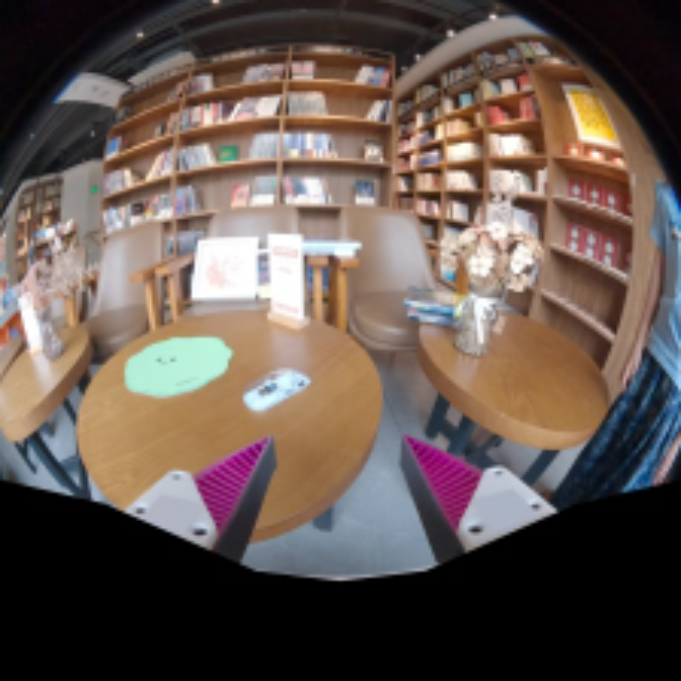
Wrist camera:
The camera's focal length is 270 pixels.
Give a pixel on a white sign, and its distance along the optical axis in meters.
(226, 269), 1.071 meters

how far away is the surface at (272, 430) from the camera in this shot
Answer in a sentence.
Seen from the camera, the surface at (272, 430) lies at a depth of 0.346 meters.

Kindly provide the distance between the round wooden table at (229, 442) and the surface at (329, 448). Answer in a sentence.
The real-world distance between the round wooden table at (229, 442) and the surface at (329, 448) is approximately 0.136 meters.

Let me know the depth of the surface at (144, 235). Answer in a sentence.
The surface at (144, 235) has a depth from the camera of 1.004 meters.

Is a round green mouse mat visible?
yep

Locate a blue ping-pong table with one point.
I don't see the blue ping-pong table anywhere in the frame.

